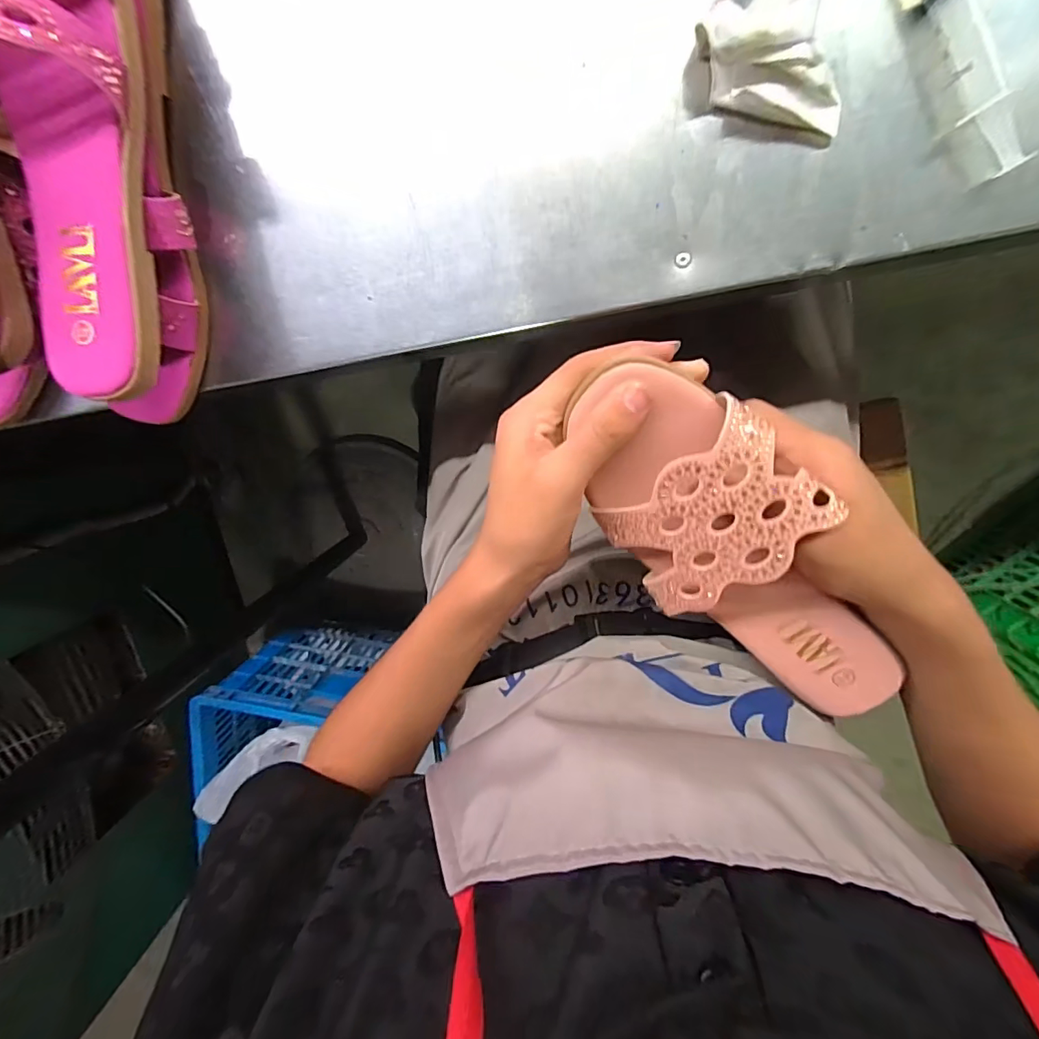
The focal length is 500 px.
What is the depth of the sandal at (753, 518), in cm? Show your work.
Opposite edges: (587, 383), (892, 698)
True size: about 24.1 cm
Size in the image = sqrt((892 - 587)^2 + (698 - 383)^2) = 438 px
Distance from the camera = focal length * true size / size in the image = 500 * 24.1 / 438 = 27.5 cm
